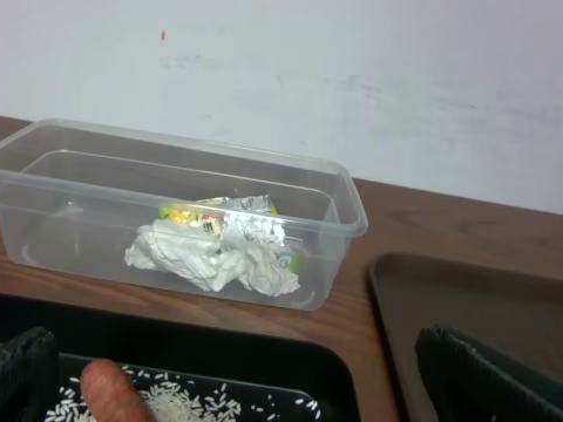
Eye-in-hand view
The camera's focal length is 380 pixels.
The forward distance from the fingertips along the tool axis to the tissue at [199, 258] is 19 centimeters.
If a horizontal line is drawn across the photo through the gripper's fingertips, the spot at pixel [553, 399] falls below it.
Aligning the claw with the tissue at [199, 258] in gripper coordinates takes 3 centimeters to the left and 10 centimeters down.
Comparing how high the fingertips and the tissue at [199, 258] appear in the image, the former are lower.
